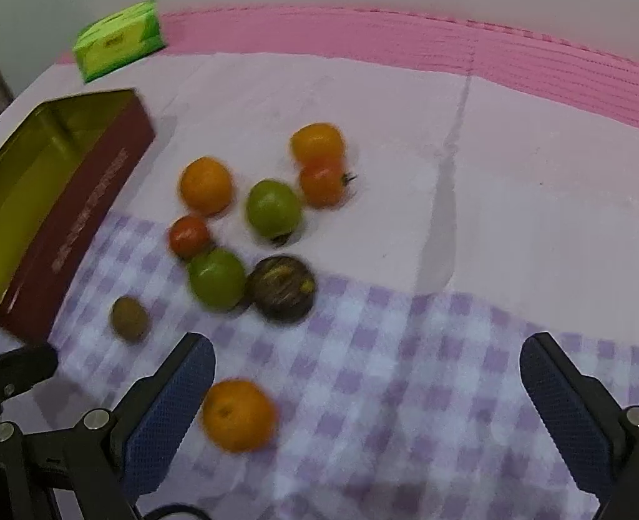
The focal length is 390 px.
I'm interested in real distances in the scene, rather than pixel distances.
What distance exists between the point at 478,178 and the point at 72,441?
27.6cm

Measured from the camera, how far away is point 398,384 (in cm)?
19.1

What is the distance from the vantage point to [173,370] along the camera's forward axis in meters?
0.090

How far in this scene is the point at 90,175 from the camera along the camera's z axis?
0.803 feet

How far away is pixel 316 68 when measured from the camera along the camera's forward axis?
362mm

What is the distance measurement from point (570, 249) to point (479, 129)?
129 mm

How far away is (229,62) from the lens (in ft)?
1.285

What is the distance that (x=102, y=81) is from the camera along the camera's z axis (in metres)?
0.423

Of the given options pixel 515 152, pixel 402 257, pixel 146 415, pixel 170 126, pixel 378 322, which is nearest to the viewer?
pixel 146 415

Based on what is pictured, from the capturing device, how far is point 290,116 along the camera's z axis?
1.049ft

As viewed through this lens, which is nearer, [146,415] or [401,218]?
[146,415]

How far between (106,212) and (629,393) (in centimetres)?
38.2

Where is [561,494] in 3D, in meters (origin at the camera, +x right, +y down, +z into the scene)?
(0.117, 0.125, 0.141)

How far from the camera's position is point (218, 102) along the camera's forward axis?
34.6 cm

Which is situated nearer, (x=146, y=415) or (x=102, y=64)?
(x=146, y=415)

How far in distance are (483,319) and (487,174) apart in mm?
121

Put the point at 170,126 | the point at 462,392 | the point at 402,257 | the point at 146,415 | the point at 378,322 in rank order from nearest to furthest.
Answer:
the point at 146,415 < the point at 462,392 < the point at 378,322 < the point at 402,257 < the point at 170,126

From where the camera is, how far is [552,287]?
20.7cm

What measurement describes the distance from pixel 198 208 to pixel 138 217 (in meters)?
0.061

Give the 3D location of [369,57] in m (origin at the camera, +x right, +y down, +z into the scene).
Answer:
(0.049, -0.213, 0.366)

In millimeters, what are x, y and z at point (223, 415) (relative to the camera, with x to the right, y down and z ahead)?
(-43, 68, 156)

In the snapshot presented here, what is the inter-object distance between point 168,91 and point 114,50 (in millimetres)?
153

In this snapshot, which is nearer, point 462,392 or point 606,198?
point 462,392
